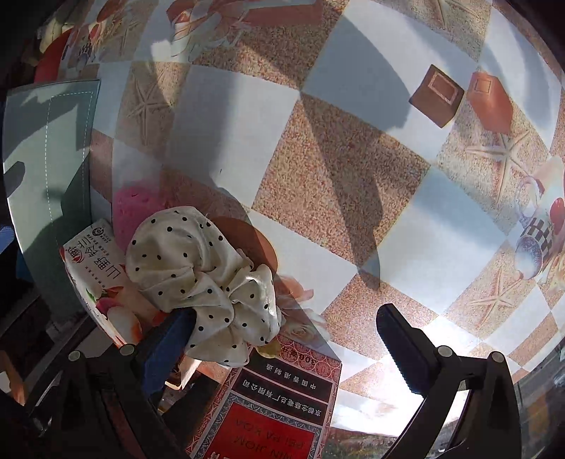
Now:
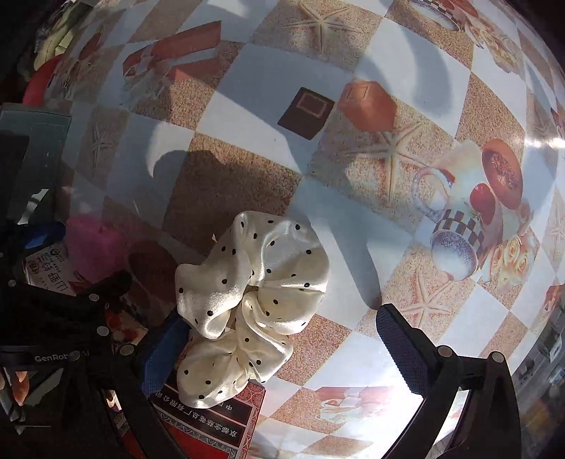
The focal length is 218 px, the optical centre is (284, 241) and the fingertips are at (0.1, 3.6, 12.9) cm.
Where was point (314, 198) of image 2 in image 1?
[438, 190]
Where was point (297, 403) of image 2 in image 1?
[366, 375]
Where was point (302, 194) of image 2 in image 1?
[427, 184]
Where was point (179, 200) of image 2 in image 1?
[279, 173]
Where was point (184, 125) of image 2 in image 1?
[283, 82]
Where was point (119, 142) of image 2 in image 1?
[179, 100]
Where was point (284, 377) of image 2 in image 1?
[364, 353]
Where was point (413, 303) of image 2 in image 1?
[490, 295]
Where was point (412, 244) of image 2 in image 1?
[503, 244]
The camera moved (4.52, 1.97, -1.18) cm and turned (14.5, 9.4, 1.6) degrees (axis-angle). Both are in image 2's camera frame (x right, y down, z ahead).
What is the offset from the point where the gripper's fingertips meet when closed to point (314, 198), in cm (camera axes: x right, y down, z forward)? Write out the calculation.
Match in image 1: (438, 190)
Lens distortion: too large to triangulate
Depth ≈ 11.4 cm
Right of the camera = (x − centre x) × depth ÷ focal length = (314 − 284) × 11.4 ÷ 218 = 1.6 cm
Down from the camera = (y − centre y) × depth ÷ focal length = (198 − 241) × 11.4 ÷ 218 = -2.2 cm
Offset = (right, down, depth) − fingertips = (1.6, -2.2, 11.4) − (0.1, 3.6, 12.9) = (1.5, -5.8, -1.5) cm
Is that point where the fingertips would close? no
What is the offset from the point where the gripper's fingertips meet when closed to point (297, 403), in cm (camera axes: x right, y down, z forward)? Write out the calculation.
Match in image 1: (366, 375)
Lens distortion: too large to triangulate
Depth ≈ 15.2 cm
Right of the camera ≈ 1.1 cm
Down from the camera ≈ 14.2 cm
Offset = (right, down, depth) − fingertips = (1.1, 14.2, 15.2) − (0.1, 3.6, 12.9) = (1.0, 10.6, 2.3) cm
Is that point where the fingertips would close? no
